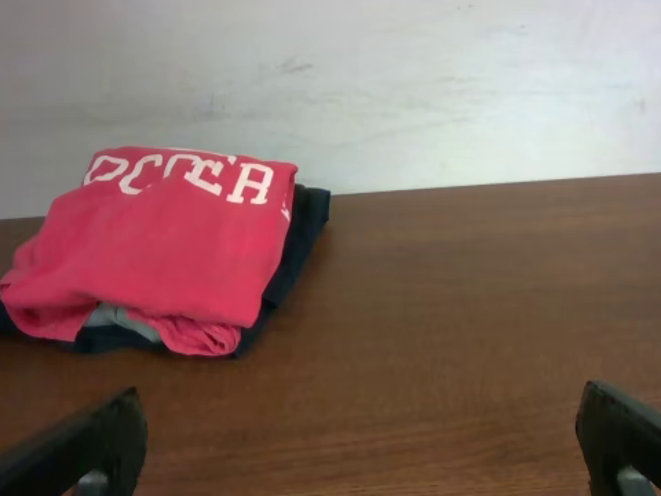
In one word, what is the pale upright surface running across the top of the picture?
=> wall
am i right that the spot at 601,90 is further from camera than the spot at 434,442
True or false?
=> True
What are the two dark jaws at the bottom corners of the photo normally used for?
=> gripping and picking up objects
What depth would a depth sensor at the camera report for the white wall at 474,83? Tell me briefly.
=> Roughly 55.3 cm.
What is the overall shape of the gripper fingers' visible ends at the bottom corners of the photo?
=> tapered, narrowing toward the tips
Compute the depth of the spot at 565,239 in camera coordinates. Tell me briefly.
=> 47.5 cm.
The spot at 81,207 — depth? Tell me briefly.
=> Roughly 39.4 cm from the viewpoint.
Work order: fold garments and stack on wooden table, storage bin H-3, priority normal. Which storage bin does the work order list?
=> H-3
